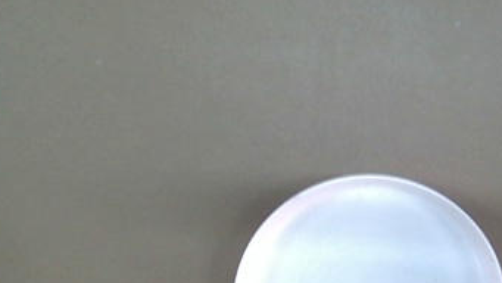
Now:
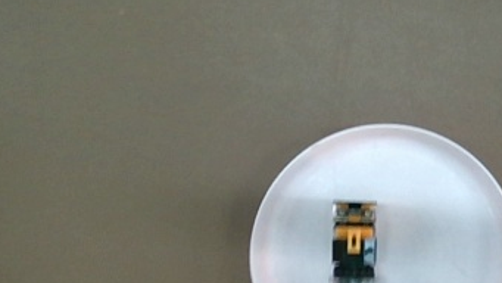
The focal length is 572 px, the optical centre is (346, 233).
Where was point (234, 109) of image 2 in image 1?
[215, 160]
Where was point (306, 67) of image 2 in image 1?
[287, 116]
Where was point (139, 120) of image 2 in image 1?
[119, 172]
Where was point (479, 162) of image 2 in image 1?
[463, 211]
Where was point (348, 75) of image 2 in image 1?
[329, 124]
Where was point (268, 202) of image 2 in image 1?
[251, 254]
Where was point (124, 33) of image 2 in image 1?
[102, 85]
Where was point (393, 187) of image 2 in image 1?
[377, 236]
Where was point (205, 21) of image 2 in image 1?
[184, 72]
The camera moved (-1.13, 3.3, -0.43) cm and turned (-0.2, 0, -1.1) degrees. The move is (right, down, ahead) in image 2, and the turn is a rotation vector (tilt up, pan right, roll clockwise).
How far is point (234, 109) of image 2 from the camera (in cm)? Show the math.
Same point in image 1: (215, 160)
Lens distortion: small
Corrected for the turn = (215, 160) rotated by (0.2, 0, 1.1) degrees = (216, 155)
Shift in y = 155 − 109 = 46 px
Pixels from centre = 155 − 233 = -78 px
Depth = (focal length × move down − pixels from centre × move ahead) / shift = (572 × 3.3 − (-78) × (-0.43)) / 46 = (1887.6 − 33.54) / 46 = 1854.06 / 46 = 40.3 cm
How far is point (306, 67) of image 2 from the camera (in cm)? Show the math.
Same point in image 1: (287, 116)
Lens distortion: small
Corrected for the turn = (287, 116) rotated by (0.2, 0, 1.1) degrees = (289, 113)
Shift in y = 113 − 67 = 46 px
Pixels from centre = 113 − 233 = -120 px
Depth = (focal length × move down − pixels from centre × move ahead) / shift = (572 × 3.3 − (-120) × (-0.43)) / 46 = (1887.6 − 51.6) / 46 = 1836 / 46 = 39.9 cm
